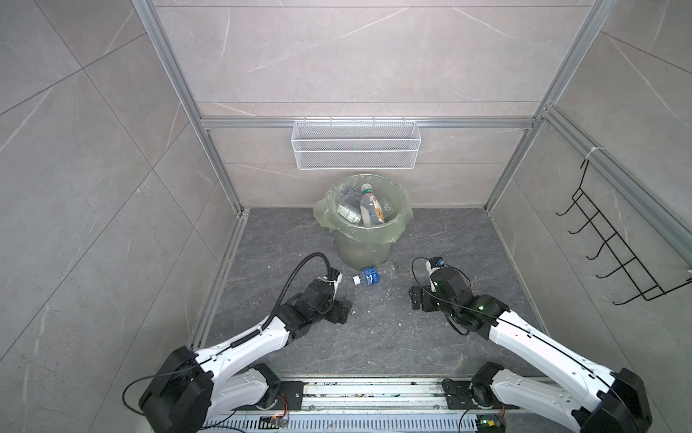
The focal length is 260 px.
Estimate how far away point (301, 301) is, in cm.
65.0
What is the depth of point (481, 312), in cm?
55.2
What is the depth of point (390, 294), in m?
0.954
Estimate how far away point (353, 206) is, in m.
0.941
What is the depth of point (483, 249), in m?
1.090
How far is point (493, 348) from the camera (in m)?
0.841
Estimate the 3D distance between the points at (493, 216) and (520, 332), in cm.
87.9
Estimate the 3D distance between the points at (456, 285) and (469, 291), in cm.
4.0
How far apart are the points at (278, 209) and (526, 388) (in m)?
1.067
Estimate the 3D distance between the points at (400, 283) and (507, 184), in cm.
64.4
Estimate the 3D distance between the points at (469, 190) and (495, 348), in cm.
67.3
